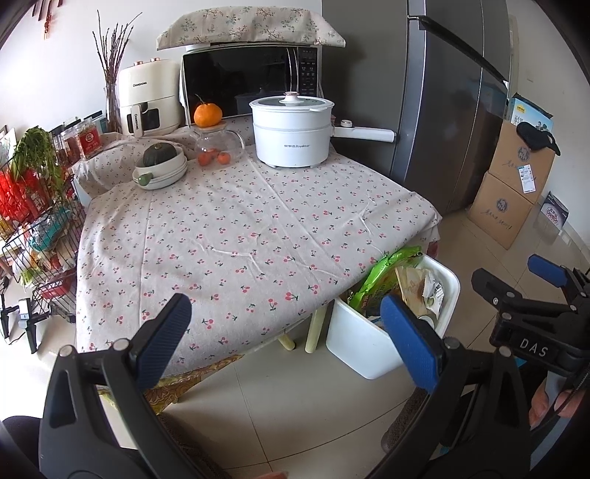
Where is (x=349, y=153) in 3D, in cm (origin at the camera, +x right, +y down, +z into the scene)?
(27.4, -33.5, 90.0)

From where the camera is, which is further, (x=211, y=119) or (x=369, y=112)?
(x=369, y=112)

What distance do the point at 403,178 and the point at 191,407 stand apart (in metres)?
0.900

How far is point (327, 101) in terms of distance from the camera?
1.813 feet

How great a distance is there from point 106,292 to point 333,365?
52.5 centimetres

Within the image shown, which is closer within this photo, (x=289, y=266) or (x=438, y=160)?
(x=289, y=266)

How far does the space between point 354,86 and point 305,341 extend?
2.948 ft

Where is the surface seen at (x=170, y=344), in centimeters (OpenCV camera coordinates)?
(-5.0, 4.9, 8.1)

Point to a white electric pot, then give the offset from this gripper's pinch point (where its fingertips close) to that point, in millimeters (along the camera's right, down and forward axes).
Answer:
(291, 131), offset (16, -282, 388)

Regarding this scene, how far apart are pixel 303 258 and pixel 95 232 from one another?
0.480m

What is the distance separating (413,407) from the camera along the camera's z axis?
308 mm

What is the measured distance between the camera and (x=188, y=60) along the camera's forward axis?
0.482 m

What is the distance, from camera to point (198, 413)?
386 mm

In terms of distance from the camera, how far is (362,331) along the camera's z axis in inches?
13.53

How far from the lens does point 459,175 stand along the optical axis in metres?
0.775

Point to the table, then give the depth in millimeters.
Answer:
(236, 236), 405 millimeters

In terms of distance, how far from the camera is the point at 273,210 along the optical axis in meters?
0.467

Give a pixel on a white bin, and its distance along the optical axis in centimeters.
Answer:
(363, 346), 37.4 centimeters

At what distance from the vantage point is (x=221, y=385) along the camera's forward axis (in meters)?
0.451

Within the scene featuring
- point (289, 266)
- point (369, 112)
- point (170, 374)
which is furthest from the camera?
point (369, 112)

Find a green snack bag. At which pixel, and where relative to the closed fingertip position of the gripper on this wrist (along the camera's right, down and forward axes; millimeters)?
[384, 273], offset (159, 31, 206)
